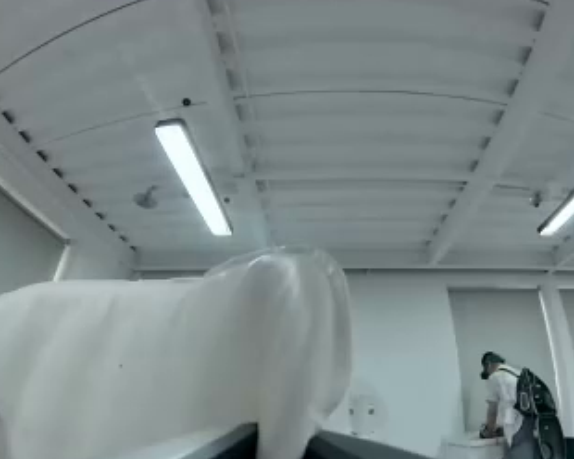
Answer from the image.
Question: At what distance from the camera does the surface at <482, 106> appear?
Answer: 1.678 metres.

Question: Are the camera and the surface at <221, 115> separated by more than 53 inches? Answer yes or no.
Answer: Yes.

